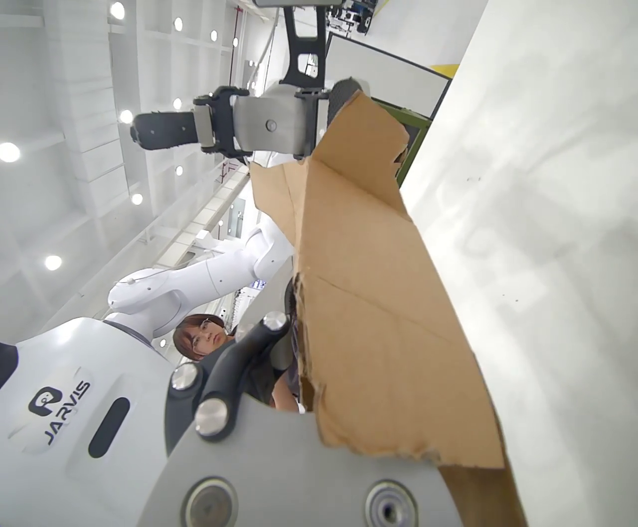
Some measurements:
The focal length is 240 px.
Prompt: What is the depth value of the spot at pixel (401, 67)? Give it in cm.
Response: around 123.7 cm

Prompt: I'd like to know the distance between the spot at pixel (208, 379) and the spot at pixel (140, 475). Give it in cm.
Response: around 35.7 cm

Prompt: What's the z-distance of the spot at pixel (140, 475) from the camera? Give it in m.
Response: around 0.256 m

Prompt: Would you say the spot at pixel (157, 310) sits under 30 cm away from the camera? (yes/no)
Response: no

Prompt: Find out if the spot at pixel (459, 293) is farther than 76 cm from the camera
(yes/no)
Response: no

